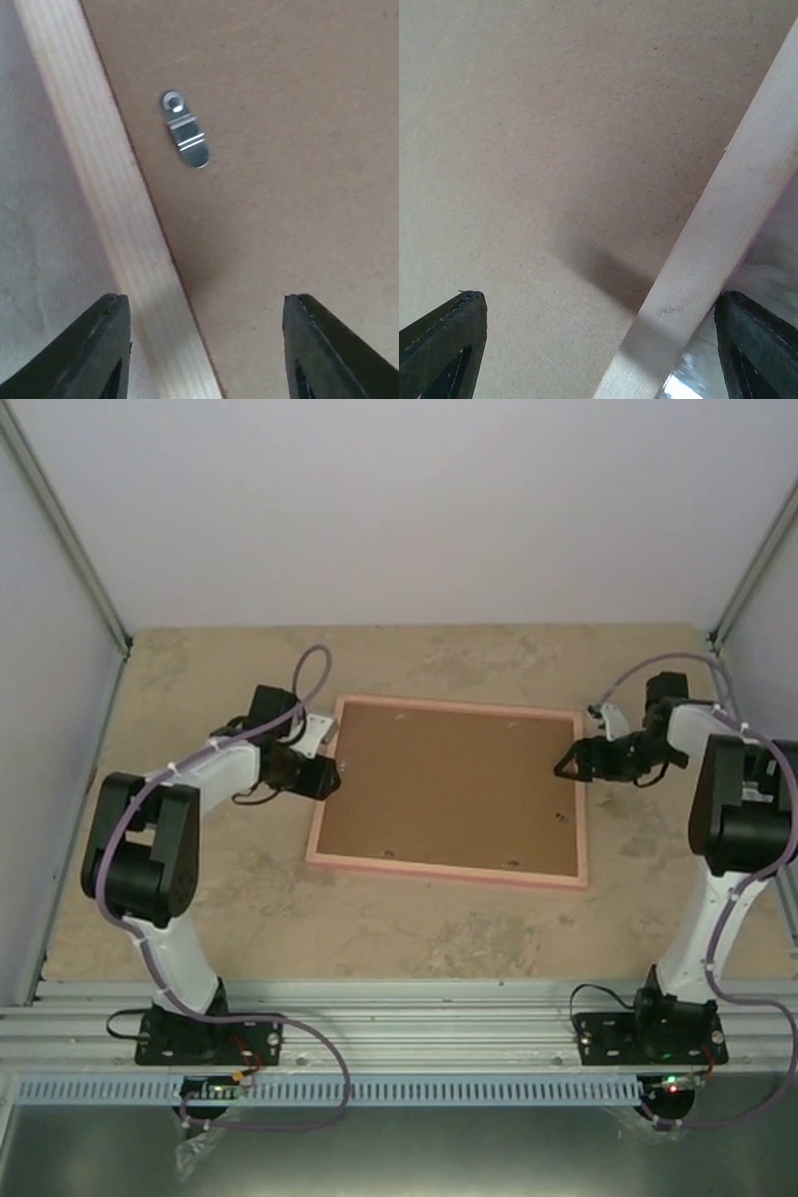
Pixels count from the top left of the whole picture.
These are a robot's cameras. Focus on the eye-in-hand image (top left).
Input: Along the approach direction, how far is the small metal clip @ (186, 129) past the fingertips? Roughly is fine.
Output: 0.05 metres.
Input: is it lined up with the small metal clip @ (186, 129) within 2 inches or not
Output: Yes.
